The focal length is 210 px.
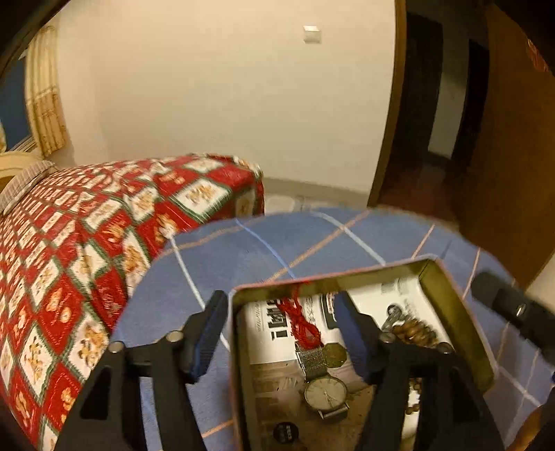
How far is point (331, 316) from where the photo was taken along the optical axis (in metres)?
0.181

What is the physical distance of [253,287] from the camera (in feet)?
0.511

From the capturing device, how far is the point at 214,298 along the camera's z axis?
10.5cm

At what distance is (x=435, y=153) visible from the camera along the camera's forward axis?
2.253 m

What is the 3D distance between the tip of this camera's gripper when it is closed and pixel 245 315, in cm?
6.0

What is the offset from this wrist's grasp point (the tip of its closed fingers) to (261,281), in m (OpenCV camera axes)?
(-0.018, 0.007, 0.075)

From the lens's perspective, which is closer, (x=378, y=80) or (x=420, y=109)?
(x=378, y=80)

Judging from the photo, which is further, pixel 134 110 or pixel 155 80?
pixel 134 110

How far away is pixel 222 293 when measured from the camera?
0.358 ft

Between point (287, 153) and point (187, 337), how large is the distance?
1312mm

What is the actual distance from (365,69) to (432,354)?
1.254 meters

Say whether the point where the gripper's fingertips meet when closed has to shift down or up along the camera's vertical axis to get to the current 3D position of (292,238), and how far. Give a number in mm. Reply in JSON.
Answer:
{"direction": "up", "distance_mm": 35}

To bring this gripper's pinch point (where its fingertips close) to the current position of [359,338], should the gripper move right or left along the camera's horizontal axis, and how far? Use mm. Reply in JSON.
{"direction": "right", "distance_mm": 33}

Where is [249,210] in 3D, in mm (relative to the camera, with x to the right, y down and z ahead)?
(-64, -61, 457)

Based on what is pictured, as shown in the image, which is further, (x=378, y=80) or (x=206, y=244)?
(x=378, y=80)

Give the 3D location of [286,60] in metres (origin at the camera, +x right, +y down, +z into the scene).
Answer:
(0.036, -0.967, 0.853)

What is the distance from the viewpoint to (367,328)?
0.267 ft

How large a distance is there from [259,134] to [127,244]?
3.820 ft

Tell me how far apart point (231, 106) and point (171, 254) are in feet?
4.001

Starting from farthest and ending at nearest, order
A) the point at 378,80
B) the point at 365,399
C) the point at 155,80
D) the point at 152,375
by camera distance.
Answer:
the point at 155,80 > the point at 378,80 > the point at 365,399 > the point at 152,375

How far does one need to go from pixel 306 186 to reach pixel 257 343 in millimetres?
1310

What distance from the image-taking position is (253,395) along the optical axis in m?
0.130

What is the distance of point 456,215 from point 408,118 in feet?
5.166

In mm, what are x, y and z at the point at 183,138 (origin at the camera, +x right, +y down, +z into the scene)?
(-689, -719, 1302)

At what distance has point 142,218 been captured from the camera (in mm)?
274

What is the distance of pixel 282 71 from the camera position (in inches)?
35.66

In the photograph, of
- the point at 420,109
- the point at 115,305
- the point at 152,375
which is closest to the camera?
the point at 152,375
